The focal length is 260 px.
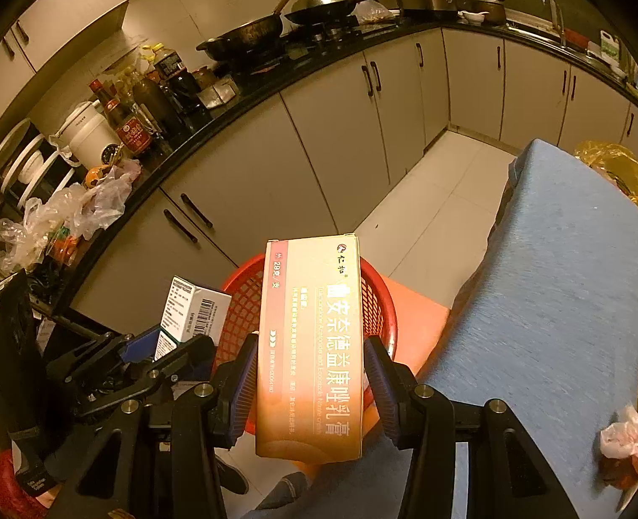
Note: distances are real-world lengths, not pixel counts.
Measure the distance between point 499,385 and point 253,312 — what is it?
0.289m

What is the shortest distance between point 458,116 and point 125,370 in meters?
2.096

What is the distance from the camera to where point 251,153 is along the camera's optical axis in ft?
2.059

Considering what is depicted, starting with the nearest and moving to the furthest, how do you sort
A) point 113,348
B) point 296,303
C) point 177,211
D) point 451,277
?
1. point 296,303
2. point 113,348
3. point 177,211
4. point 451,277

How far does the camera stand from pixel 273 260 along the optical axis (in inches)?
4.83

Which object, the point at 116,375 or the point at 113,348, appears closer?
the point at 113,348

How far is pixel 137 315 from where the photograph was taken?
581mm

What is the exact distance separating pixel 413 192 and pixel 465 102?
737mm

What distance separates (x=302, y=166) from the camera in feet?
2.551

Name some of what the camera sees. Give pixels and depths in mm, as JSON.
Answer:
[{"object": "orange carton", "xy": [312, 349], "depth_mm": 102}]

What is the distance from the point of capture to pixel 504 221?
0.832 ft

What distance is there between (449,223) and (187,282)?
1.167 metres

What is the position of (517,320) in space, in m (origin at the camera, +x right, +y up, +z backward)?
(0.180, -0.052, -0.179)

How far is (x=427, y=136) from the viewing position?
1267 millimetres

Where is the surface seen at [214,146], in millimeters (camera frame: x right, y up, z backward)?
(-246, 273, -542)

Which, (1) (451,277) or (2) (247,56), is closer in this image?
(2) (247,56)

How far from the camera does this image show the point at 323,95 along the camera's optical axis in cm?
68.1

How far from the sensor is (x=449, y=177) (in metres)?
1.216
